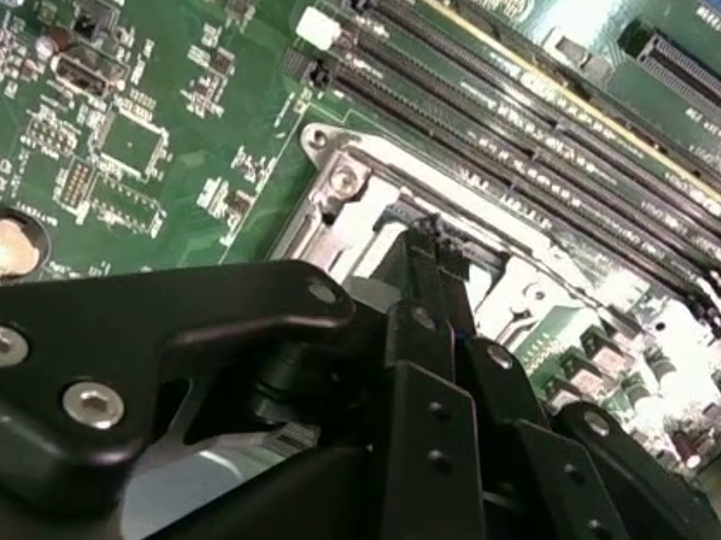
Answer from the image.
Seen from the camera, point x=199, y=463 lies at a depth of nine inches.
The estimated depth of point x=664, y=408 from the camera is nine inches.
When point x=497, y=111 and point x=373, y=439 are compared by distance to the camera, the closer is point x=373, y=439.
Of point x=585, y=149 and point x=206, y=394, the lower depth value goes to point x=206, y=394.
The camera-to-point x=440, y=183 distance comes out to eight inches.
